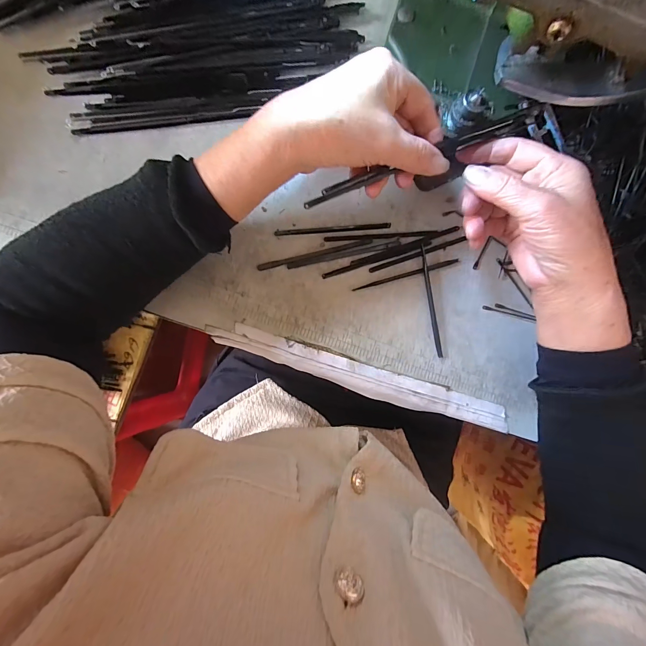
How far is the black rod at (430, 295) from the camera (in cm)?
29.0
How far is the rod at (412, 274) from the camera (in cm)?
29.2
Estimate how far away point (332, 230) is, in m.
0.285
